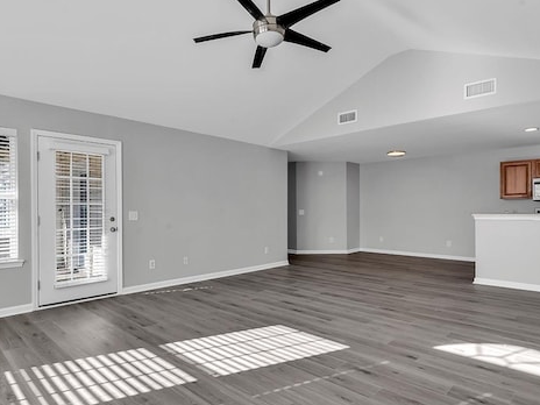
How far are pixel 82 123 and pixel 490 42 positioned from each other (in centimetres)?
502

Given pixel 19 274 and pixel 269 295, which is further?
pixel 269 295

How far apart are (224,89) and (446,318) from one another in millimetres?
3994

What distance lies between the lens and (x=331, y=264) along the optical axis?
7622 millimetres

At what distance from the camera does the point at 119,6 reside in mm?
3240

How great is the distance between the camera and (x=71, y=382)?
7.99ft

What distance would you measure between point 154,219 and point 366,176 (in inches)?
258

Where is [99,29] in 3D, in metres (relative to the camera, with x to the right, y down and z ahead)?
(-1.70, -1.72, 3.43)

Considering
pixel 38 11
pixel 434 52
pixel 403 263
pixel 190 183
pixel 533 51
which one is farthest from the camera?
pixel 403 263

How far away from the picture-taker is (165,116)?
522 cm

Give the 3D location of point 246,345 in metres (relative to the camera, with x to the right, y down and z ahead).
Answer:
(-0.22, 1.29, 3.14)

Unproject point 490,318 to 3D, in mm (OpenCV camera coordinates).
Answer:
(2410, 1271, 3914)

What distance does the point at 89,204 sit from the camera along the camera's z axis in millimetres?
4648

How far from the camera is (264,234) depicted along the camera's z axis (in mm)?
7068

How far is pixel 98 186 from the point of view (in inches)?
187

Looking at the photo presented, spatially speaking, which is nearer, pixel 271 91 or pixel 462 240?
pixel 271 91

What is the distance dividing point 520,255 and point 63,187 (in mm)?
6520

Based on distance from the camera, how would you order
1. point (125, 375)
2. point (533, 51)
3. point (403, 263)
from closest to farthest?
point (125, 375) < point (533, 51) < point (403, 263)

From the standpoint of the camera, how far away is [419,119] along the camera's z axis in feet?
16.4

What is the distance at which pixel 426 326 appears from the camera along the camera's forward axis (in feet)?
11.9

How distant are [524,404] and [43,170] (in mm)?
5098

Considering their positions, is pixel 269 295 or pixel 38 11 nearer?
pixel 38 11

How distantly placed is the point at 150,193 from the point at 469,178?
7096mm
